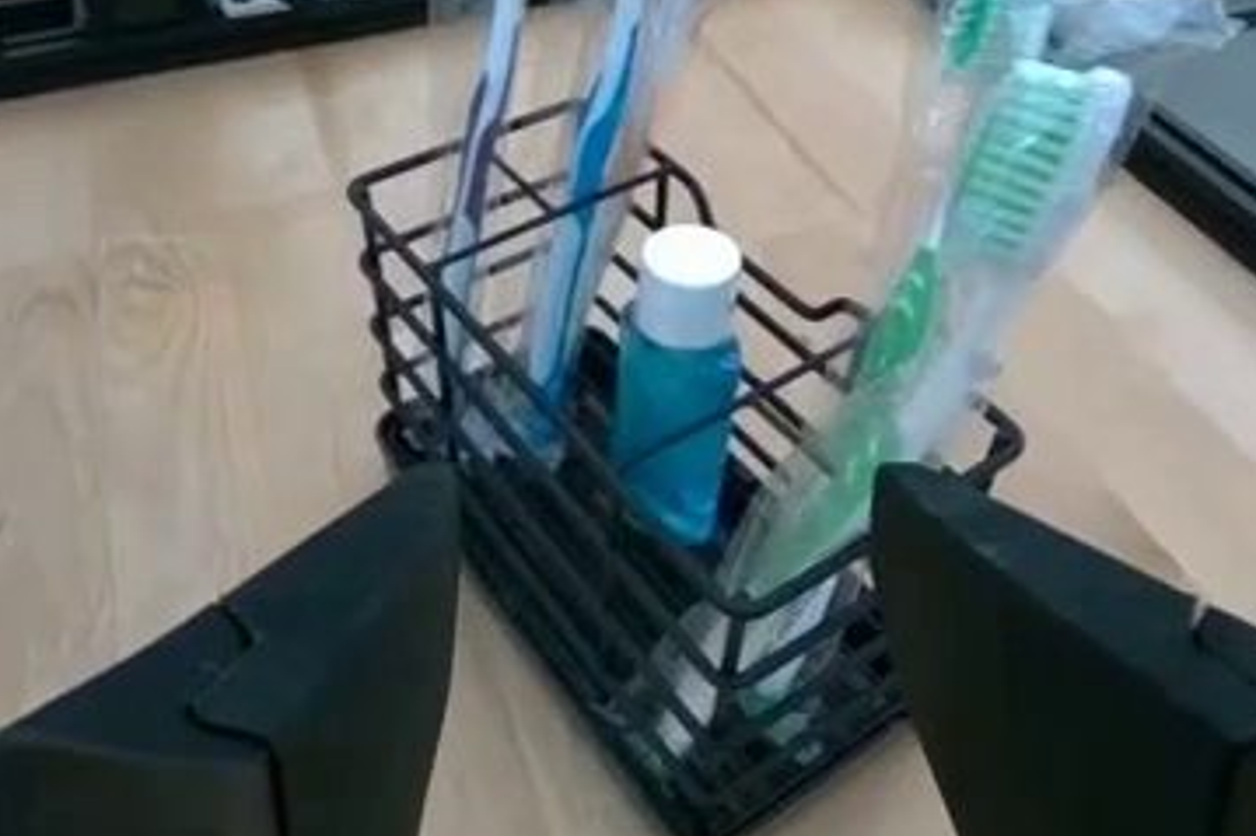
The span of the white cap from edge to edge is 2.1 centimetres.
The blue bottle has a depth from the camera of 25.5 centimetres.
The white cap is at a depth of 25.3 centimetres.
